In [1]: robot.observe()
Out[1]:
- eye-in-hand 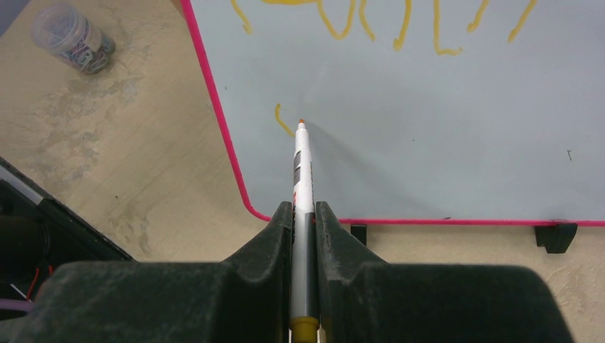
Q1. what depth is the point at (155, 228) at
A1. roughly 32.4 centimeters

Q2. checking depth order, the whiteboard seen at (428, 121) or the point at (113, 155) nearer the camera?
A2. the whiteboard seen at (428, 121)

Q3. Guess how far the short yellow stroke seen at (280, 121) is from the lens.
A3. roughly 22.0 centimeters

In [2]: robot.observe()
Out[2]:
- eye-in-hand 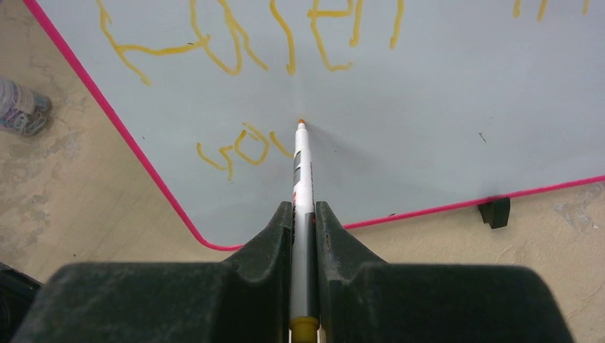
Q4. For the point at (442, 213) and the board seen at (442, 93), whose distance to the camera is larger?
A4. the point at (442, 213)

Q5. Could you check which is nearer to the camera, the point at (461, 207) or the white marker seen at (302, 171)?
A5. the white marker seen at (302, 171)

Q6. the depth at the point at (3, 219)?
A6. roughly 36.1 centimeters

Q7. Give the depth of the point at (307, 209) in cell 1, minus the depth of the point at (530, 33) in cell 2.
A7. -4.0 centimeters

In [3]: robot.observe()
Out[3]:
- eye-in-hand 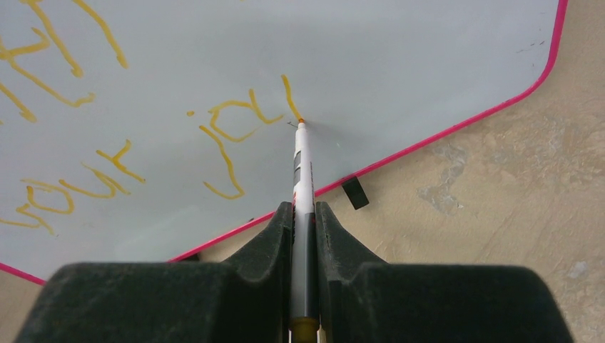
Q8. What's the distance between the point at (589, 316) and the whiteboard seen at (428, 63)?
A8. roughly 22.1 centimeters

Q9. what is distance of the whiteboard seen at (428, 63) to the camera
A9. roughly 19.4 centimeters

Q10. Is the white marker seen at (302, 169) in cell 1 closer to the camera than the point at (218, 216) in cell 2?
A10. yes

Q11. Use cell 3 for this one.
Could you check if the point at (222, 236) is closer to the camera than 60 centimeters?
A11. yes

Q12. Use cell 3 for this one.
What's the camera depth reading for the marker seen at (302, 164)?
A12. roughly 16.2 centimeters

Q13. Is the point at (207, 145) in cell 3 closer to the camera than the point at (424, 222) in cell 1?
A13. yes

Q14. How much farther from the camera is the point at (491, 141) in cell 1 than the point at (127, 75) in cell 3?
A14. 5.3 centimeters

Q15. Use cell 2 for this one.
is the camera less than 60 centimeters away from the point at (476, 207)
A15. yes

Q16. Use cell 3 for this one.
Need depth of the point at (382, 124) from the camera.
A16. roughly 21.7 centimeters

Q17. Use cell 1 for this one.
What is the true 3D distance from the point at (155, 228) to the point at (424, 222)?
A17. roughly 26.7 centimeters

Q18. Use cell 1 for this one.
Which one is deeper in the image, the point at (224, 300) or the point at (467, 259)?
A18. the point at (467, 259)

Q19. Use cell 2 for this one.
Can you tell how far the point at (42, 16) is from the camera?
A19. roughly 15.8 centimeters

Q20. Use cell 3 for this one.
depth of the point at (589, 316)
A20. roughly 22.6 centimeters

